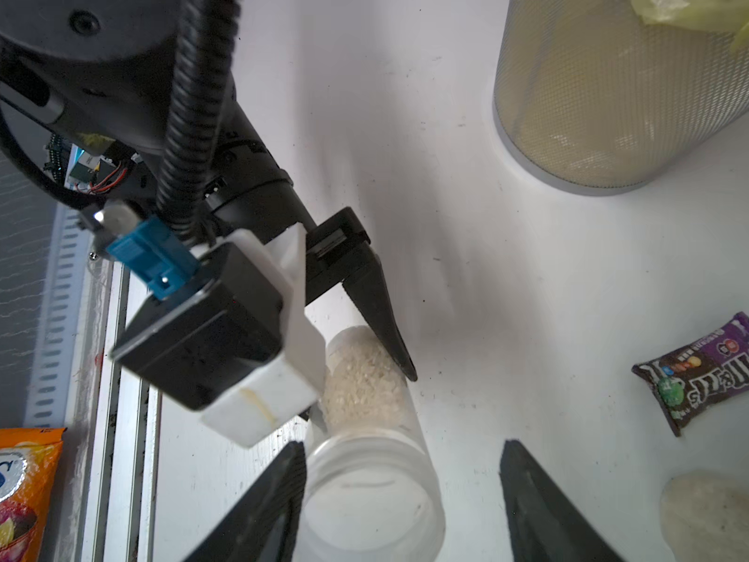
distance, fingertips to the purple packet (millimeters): 339
